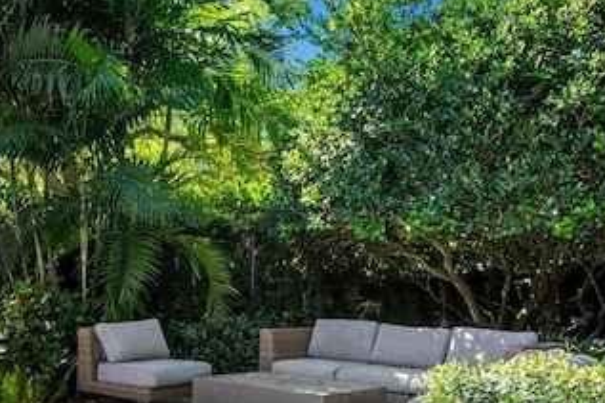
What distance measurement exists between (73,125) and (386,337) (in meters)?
3.84

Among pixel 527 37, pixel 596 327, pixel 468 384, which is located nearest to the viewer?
pixel 468 384

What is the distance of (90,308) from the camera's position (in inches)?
300

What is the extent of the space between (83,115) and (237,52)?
2051mm

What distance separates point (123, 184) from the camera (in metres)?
7.05

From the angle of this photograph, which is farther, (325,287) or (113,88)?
(325,287)

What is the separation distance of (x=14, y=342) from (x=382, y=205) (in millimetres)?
3759

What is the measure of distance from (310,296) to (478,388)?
5.53 meters

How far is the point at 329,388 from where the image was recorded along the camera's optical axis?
5.91 metres

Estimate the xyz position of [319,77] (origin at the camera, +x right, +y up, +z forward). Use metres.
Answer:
(0.16, 1.29, 7.96)

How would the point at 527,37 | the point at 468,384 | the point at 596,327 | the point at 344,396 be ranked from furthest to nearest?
the point at 596,327 → the point at 527,37 → the point at 344,396 → the point at 468,384

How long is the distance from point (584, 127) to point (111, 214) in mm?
4700

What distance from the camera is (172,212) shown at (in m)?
7.02

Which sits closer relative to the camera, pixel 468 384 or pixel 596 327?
pixel 468 384

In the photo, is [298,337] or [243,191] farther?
[243,191]

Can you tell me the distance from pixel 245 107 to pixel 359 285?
108 inches

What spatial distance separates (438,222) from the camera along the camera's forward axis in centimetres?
701

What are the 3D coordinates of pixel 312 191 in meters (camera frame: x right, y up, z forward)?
(0.09, 0.09, 7.78)

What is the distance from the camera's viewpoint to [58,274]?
8442 mm

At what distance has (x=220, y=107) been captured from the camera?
8.25 metres

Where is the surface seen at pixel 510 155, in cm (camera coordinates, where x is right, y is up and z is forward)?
(183, 39, 682)

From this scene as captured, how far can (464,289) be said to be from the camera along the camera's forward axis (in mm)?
8376

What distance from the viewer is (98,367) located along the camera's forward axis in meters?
6.96
